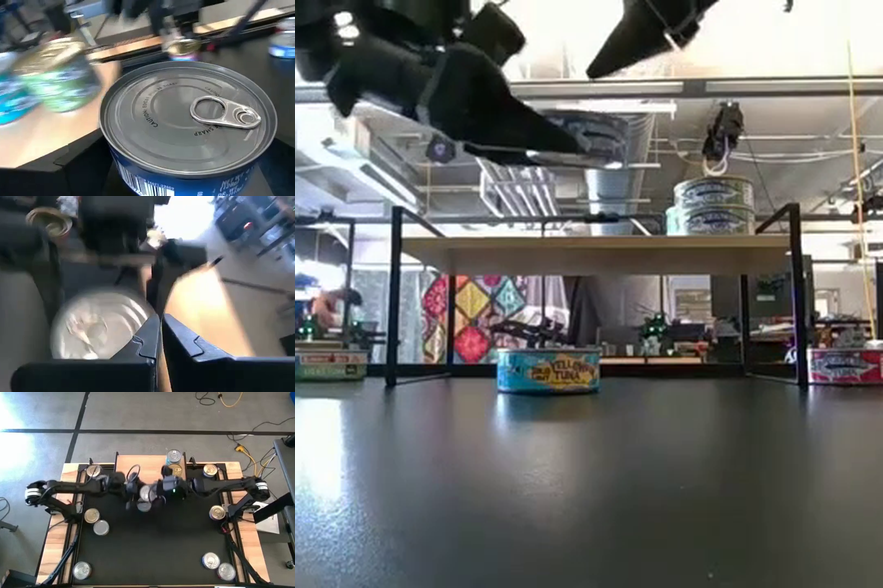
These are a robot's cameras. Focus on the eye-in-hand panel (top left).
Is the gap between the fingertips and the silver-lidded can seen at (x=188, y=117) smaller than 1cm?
Nope.
